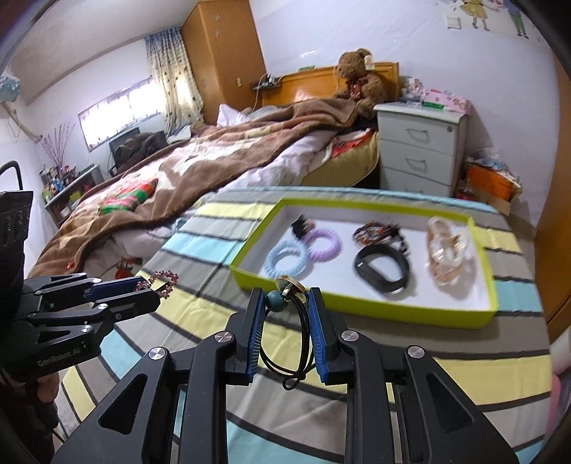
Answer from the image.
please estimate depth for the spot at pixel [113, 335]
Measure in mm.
211mm.
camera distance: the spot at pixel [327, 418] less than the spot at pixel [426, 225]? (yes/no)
Yes.
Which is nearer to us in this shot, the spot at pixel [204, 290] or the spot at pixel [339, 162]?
The spot at pixel [204, 290] is the nearer one.
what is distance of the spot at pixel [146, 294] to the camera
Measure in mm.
It's roughly 140mm from the lens.
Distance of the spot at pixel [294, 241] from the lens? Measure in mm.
Depth: 267mm.
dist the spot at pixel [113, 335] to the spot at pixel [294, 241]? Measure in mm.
Roughly 282mm.
